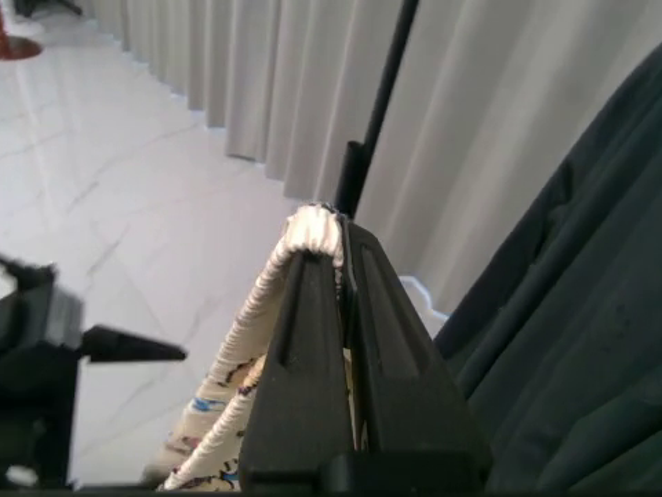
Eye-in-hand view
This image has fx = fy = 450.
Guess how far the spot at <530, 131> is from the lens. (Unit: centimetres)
From where the picture was taken, the spot at <530, 131> is about 112.7 cm away.
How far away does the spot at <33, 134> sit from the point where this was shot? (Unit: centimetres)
From where the picture was taken, the spot at <33, 134> is about 185.1 cm away.
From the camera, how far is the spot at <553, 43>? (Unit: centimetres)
The spot at <553, 43> lies at roughly 102.8 cm from the camera.
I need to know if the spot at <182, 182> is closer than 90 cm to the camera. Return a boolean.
False
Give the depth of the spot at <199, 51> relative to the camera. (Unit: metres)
The depth of the spot at <199, 51> is 2.128 m.
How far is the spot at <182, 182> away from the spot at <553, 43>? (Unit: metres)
A string stretched from the spot at <182, 182> to the spot at <553, 43> would measure 1.358 m.
